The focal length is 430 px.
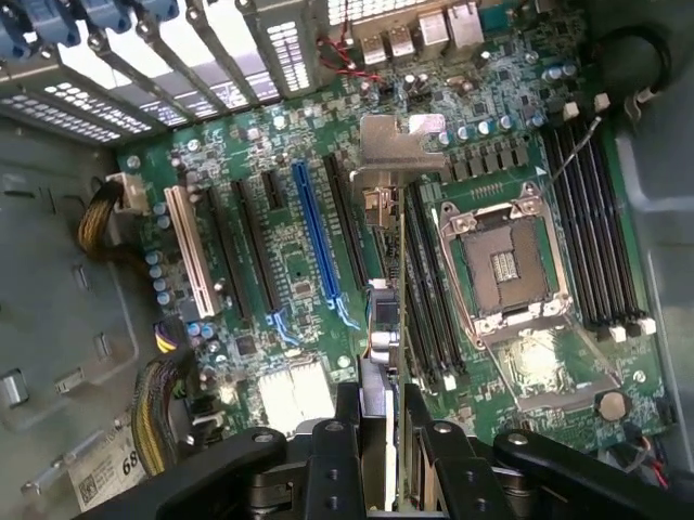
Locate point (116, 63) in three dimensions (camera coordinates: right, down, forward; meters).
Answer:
(-0.098, -0.086, 0.181)

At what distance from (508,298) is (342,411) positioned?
0.642 ft

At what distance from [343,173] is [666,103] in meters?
0.190

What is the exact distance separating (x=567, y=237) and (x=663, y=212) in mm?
54

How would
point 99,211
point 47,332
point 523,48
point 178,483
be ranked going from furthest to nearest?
point 523,48, point 99,211, point 47,332, point 178,483

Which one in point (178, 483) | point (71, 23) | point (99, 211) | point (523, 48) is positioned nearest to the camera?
point (178, 483)

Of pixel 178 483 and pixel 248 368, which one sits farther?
pixel 248 368

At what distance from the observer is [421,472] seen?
10.1 cm

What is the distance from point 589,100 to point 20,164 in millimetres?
328

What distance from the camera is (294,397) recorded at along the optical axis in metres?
0.287

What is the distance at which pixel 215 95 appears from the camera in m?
0.244

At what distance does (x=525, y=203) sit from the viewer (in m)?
0.276

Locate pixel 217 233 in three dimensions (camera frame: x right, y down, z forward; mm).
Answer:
(-83, -20, 276)

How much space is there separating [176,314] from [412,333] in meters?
0.158

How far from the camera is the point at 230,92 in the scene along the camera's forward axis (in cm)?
24.4

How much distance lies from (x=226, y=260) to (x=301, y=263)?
0.161 ft

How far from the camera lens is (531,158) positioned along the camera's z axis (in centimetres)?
28.0

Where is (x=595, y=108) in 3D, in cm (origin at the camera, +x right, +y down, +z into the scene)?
(15.6, -9.8, 26.4)

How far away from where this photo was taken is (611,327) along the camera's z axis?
27.3 centimetres

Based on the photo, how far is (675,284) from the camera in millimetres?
263

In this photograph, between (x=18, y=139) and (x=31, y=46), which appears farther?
(x=18, y=139)

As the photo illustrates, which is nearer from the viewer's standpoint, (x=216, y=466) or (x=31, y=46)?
(x=216, y=466)

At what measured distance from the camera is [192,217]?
28.0 centimetres
